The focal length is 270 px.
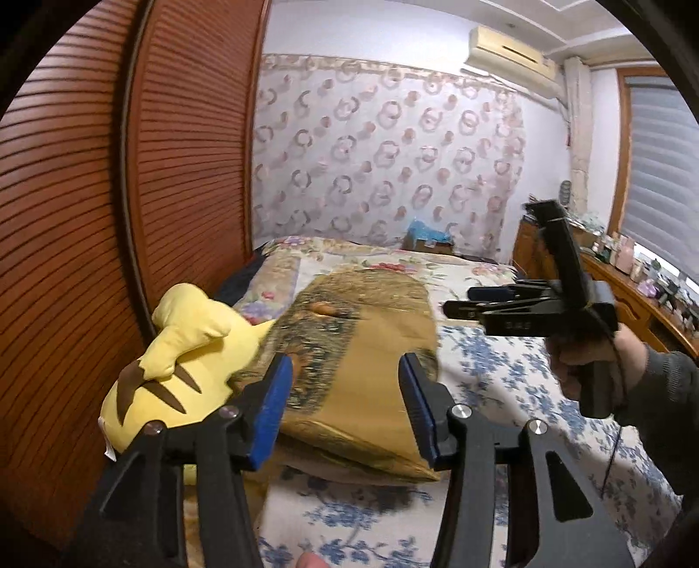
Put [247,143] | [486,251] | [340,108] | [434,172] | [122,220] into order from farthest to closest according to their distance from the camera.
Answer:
[486,251] > [434,172] > [340,108] > [247,143] > [122,220]

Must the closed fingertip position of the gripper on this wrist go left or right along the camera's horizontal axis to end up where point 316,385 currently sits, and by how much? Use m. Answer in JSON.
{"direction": "left", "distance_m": 0.024}

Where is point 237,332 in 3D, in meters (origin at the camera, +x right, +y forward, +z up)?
(-0.207, 0.473, -0.079)

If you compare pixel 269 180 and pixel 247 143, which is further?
pixel 269 180

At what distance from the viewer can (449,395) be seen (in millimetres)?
85

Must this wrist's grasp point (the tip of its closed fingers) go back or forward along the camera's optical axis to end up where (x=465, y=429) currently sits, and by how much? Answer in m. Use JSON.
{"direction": "back", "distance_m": 0.064}

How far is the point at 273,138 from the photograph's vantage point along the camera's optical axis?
1.732 metres

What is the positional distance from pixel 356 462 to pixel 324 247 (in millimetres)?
1259

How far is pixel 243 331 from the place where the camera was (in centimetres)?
48.8

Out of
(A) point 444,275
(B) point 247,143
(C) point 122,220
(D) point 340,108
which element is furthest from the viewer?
(D) point 340,108

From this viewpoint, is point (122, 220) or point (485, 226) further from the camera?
point (485, 226)

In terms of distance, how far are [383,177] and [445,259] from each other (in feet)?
2.820

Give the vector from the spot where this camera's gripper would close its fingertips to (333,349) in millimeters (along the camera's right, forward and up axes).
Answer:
(-12, 113, -19)

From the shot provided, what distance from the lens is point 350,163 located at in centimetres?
184.0

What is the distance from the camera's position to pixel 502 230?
79.93 inches

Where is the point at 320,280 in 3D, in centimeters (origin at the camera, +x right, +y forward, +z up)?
(-3.6, 36.4, 1.4)

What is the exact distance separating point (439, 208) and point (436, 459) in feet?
7.087

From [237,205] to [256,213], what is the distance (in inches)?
43.16

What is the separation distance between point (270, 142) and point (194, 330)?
1.834 metres

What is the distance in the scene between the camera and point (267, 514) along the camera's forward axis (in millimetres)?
145

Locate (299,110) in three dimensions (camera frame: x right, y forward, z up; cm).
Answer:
(-35.2, 163.9, 132.3)

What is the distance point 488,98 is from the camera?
1511 millimetres

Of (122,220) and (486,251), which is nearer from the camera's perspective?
(122,220)

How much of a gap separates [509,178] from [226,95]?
82.16 inches

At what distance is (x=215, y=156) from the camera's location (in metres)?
0.731

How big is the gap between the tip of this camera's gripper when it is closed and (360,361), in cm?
10.7

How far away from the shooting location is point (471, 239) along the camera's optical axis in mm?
2050
